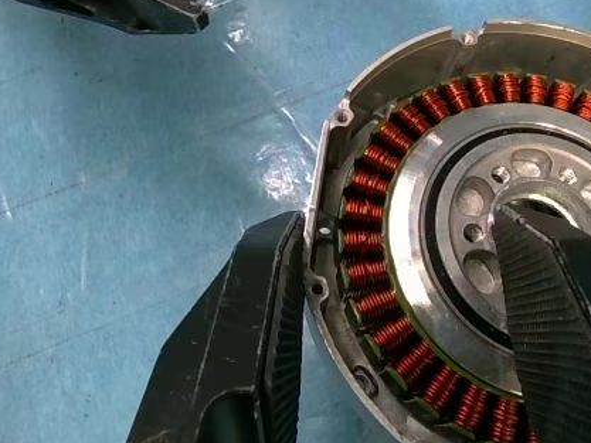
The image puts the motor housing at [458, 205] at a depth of 10.3 cm.
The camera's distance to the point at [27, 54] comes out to 17.9 cm.
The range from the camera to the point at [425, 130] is 10.8 cm.
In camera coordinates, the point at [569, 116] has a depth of 10.5 cm.
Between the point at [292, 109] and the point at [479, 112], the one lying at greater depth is the point at [292, 109].
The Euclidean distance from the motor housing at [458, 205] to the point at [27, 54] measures 14.8 cm.
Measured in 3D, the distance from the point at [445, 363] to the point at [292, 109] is 8.8 cm.
